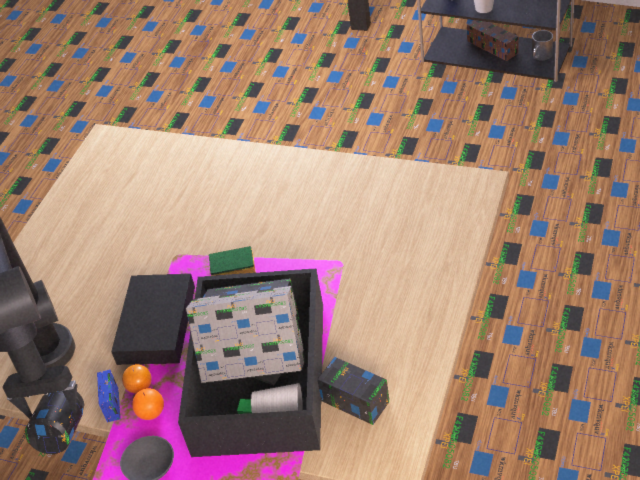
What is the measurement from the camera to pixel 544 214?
3.336m

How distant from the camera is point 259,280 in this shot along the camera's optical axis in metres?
2.289

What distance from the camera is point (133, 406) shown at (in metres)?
2.172

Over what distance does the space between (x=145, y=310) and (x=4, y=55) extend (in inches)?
93.97

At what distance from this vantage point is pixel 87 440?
2.944 meters

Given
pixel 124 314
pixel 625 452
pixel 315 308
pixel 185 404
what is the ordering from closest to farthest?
pixel 185 404 < pixel 315 308 < pixel 124 314 < pixel 625 452

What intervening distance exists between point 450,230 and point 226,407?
0.680 meters

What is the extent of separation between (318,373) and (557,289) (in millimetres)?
1188

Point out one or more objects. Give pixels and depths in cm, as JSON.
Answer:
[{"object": "box", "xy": [353, 390], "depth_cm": 209.2}]

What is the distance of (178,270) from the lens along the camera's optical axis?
8.174 ft

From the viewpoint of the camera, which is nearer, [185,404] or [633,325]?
[185,404]

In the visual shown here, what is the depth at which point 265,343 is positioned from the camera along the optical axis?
2.116 metres

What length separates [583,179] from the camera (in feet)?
11.235

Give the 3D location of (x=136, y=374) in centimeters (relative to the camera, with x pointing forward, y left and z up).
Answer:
(221.5, 38.3, -28.1)

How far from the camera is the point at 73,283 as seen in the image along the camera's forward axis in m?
2.505

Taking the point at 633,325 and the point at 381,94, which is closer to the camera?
the point at 633,325

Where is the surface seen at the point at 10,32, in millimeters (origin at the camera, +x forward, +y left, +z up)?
(4478, 1306, 875)

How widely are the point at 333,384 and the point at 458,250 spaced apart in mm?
503
